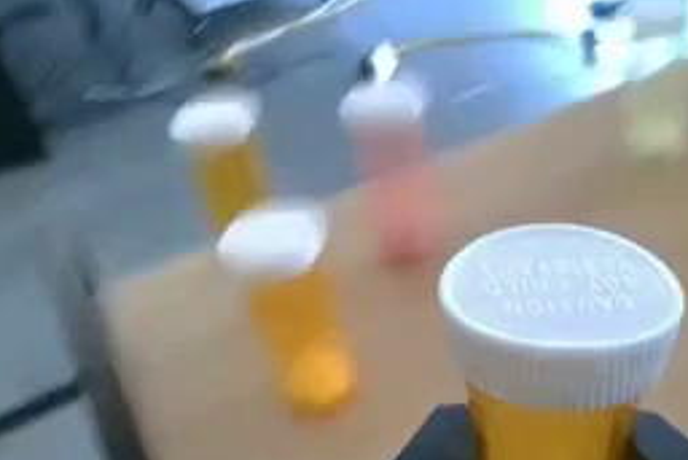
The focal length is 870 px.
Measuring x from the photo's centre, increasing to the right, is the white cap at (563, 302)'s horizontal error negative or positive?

positive

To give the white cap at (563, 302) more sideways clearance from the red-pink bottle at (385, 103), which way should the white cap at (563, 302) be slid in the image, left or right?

right

